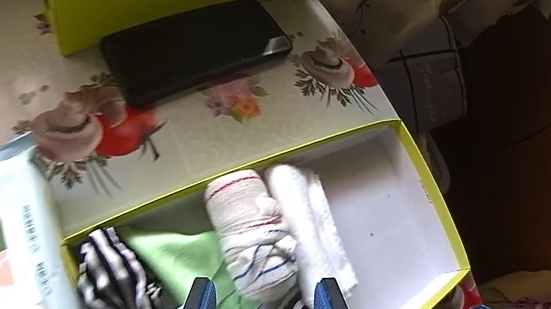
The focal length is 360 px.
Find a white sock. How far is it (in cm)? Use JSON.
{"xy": [259, 247], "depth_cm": 20.1}
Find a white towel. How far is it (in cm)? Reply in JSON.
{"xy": [297, 189], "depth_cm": 24.1}
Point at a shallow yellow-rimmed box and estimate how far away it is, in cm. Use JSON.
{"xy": [397, 229], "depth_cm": 29.6}
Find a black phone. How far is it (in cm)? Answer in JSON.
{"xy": [163, 57], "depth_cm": 26.7}
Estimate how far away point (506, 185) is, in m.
0.819
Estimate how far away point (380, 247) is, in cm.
28.5
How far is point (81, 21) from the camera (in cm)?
22.5
